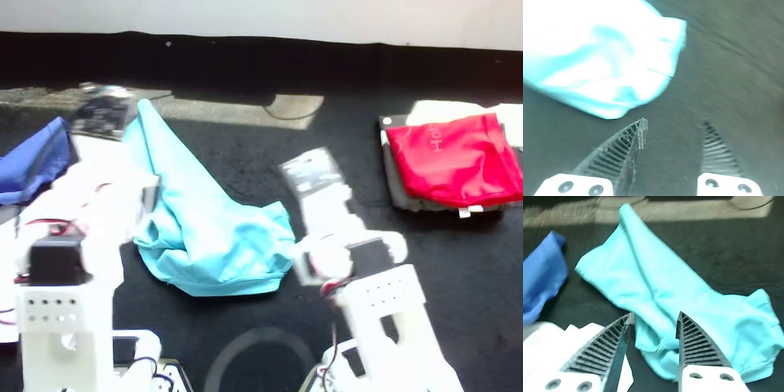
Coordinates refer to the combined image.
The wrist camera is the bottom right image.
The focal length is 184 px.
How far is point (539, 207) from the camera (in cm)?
39.5
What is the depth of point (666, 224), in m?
0.36
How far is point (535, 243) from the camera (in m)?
0.36
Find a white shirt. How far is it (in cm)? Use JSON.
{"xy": [555, 337], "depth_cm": 27.8}
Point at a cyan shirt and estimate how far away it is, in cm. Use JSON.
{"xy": [678, 298], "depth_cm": 28.8}
